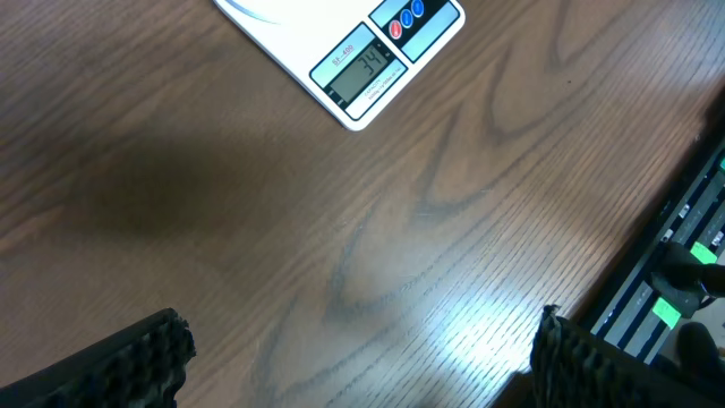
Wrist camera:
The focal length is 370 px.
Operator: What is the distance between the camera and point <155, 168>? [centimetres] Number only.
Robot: 29.3
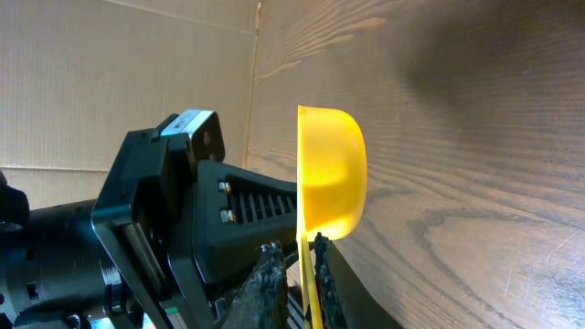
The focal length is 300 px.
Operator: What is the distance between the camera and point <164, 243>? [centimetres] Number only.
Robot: 12.1
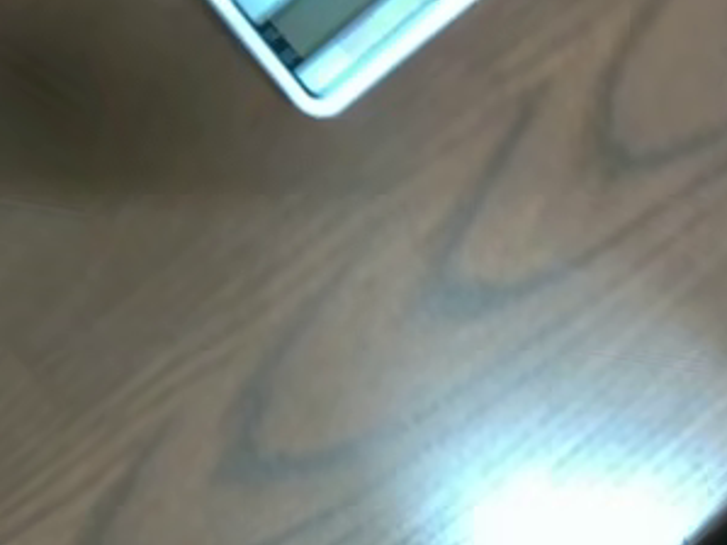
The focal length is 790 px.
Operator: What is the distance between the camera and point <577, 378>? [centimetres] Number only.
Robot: 33.9
